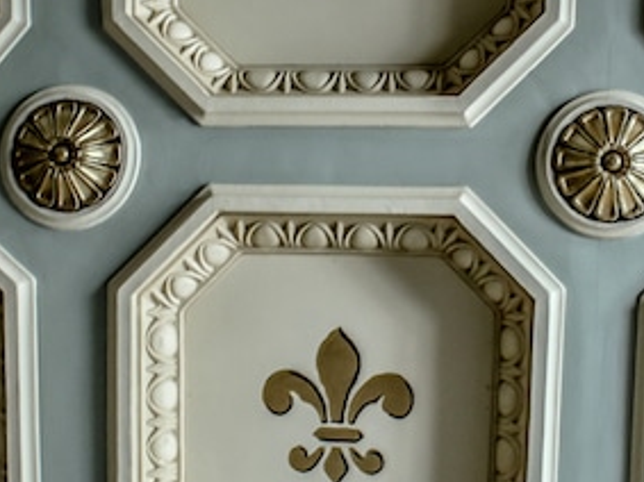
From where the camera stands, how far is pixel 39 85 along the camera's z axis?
4656mm

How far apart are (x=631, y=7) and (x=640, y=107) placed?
0.95ft

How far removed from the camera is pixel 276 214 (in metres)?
4.60

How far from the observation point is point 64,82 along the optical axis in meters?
4.65

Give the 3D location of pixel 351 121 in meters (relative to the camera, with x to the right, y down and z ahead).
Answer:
(0.09, -0.35, 4.54)

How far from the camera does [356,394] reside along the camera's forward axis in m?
4.81

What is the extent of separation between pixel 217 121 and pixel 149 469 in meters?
1.11

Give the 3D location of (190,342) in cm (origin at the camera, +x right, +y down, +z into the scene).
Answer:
(-41, 31, 487)

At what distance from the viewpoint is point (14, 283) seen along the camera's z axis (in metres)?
4.72

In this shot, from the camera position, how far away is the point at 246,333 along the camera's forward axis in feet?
15.8

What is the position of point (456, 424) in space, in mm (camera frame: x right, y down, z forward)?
(414, 561, 4806)

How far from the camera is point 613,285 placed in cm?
457

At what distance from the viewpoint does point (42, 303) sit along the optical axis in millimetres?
4803

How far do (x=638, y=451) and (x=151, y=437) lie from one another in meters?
1.48

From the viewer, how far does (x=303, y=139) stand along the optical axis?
15.1ft

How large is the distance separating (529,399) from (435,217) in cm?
62

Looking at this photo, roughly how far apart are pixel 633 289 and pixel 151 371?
1.48 meters

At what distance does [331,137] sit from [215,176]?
1.20 feet
